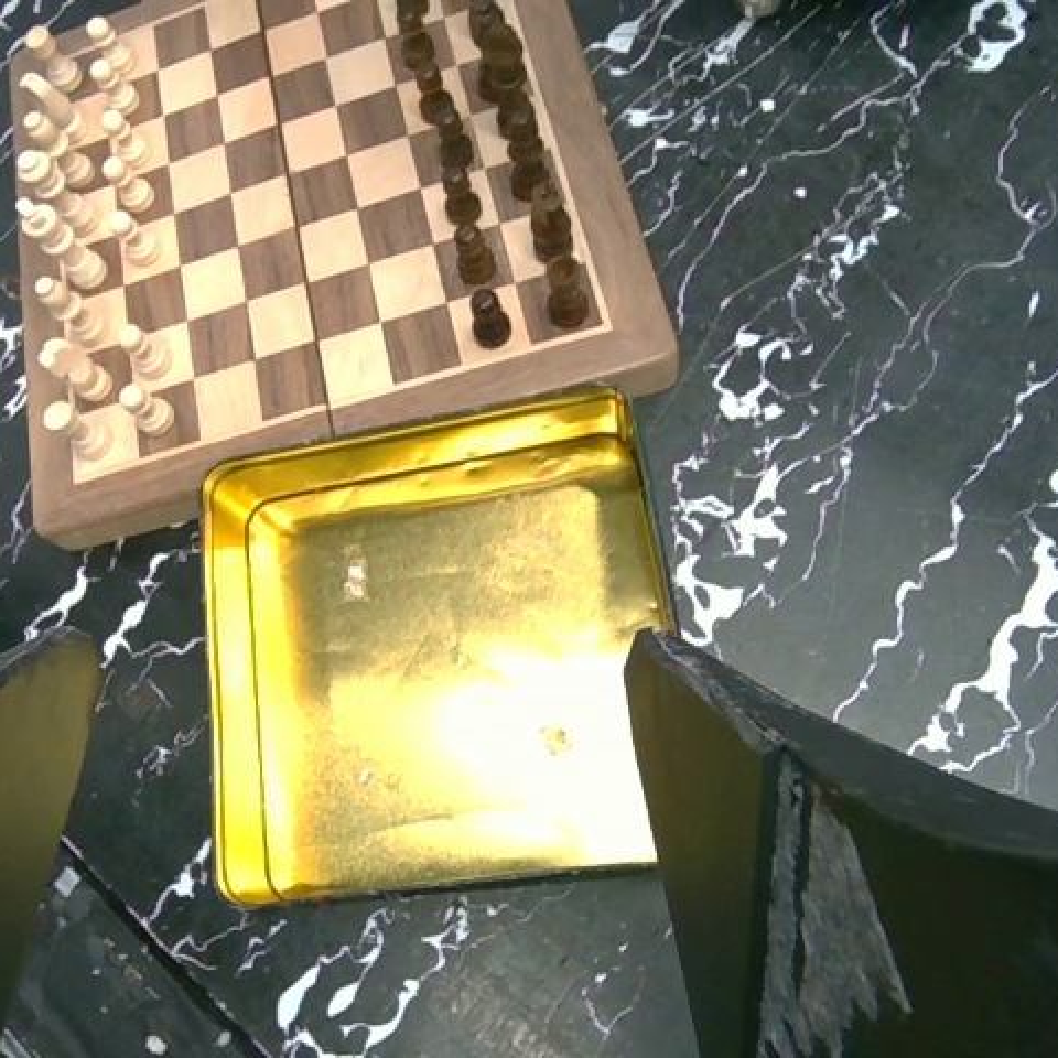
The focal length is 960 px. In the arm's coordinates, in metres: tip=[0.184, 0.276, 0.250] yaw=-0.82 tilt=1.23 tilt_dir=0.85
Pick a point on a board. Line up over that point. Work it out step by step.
Board: at (303, 292)
Going straight down, the gripper lands at: (546, 786)
Gap right in the picture ≈ -0.091 m
Gap up in the picture ≈ 0.215 m
Picture right, in the arm's axes = (cos(yaw), sin(yaw)) = (cos(-0.82), sin(-0.82)) = (0.682, -0.731)
Picture up, in the arm's axes = (-sin(yaw), cos(yaw)) = (0.731, 0.682)
Move = gap right × picture right + gap up × picture up = -0.091 × (0.682, -0.731) + 0.215 × (0.731, 0.682) = (0.095, 0.213) m
New position = tip + move = (0.184, 0.276) + (0.095, 0.213) = (0.279, 0.489) m
Distance to move = √(0.095² + 0.213²) = 0.233 m
Lined up before the move (within 0.02 m)? 0.233 ≥ 0.02, so no
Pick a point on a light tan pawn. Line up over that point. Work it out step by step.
Light tan pawn: at (153, 413)
Going straight down, the gripper lands at: (546, 786)
Gap right in the picture ≈ -0.153 m
Gap up in the picture ≈ 0.157 m
Picture right, in the arm's axes = (cos(yaw), sin(yaw)) = (cos(-0.82), sin(-0.82)) = (0.682, -0.731)
Picture up, in the arm's axes = (-sin(yaw), cos(yaw)) = (0.731, 0.682)
Move = gap right × picture right + gap up × picture up = -0.153 × (0.682, -0.731) + 0.157 × (0.731, 0.682) = (0.010, 0.219) m
New position = tip + move = (0.184, 0.276) + (0.010, 0.219) = (0.194, 0.495) m
Distance to move = √(0.010² + 0.219²) = 0.219 m
Lined up before the move (within 0.02 m)? 0.219 ≥ 0.02, so no
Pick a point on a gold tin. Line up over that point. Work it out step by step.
Gold tin: at (433, 571)
Going straight down, the gripper lands at: (546, 786)
Gap right in the picture ≈ -0.041 m
Gap up in the picture ≈ 0.088 m
Picture right, in the arm's axes = (cos(yaw), sin(yaw)) = (cos(-0.82), sin(-0.82)) = (0.682, -0.731)
Picture up, in the arm's axes = (-sin(yaw), cos(yaw)) = (0.731, 0.682)
Move = gap right × picture right + gap up × picture up = -0.041 × (0.682, -0.731) + 0.088 × (0.731, 0.682) = (0.036, 0.090) m
New position = tip + move = (0.184, 0.276) + (0.036, 0.090) = (0.220, 0.366) m
Distance to move = √(0.036² + 0.090²) = 0.097 m
Lined up before the move (within 0.02 m)? 0.097 ≥ 0.02, so no
